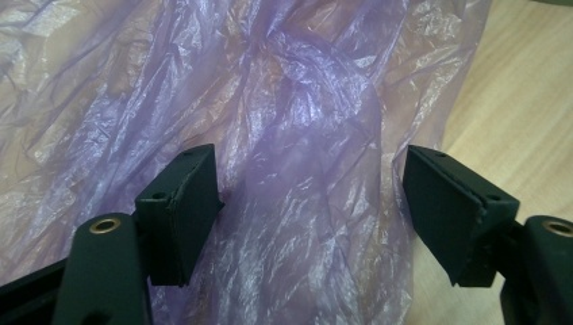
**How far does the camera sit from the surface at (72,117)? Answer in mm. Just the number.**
112

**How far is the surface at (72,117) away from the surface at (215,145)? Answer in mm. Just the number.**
60

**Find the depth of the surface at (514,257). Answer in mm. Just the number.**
63

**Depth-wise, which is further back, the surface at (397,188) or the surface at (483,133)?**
surface at (483,133)

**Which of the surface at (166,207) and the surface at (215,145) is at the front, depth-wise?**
surface at (166,207)

